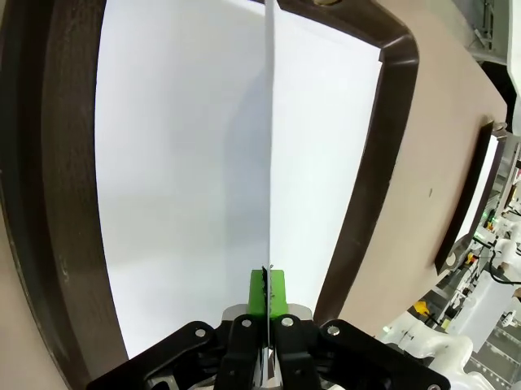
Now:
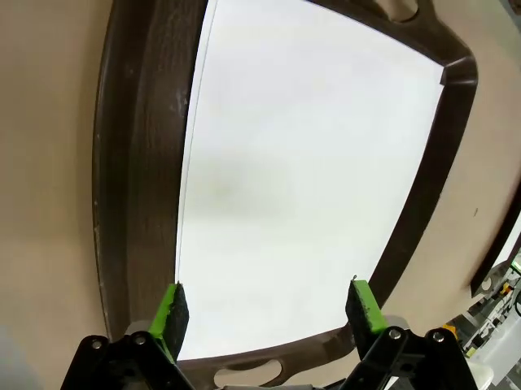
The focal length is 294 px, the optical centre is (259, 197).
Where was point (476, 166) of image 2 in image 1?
[425, 146]
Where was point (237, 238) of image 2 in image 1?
[171, 257]
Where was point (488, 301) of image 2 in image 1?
[455, 272]
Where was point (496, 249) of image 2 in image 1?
[456, 225]
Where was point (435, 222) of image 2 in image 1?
[388, 208]
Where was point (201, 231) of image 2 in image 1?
[131, 255]
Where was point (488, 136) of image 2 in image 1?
[436, 115]
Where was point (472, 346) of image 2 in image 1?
[446, 318]
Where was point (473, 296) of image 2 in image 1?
[439, 273]
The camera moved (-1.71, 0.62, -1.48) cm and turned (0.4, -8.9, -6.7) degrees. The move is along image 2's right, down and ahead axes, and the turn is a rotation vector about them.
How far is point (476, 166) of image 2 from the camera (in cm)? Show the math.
In image 1: (425, 146)
Lens distortion: too large to triangulate
Depth by eye: about 32.1 cm
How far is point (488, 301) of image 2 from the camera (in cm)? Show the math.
In image 1: (455, 272)
Lens distortion: too large to triangulate
Depth by eye: about 181.3 cm
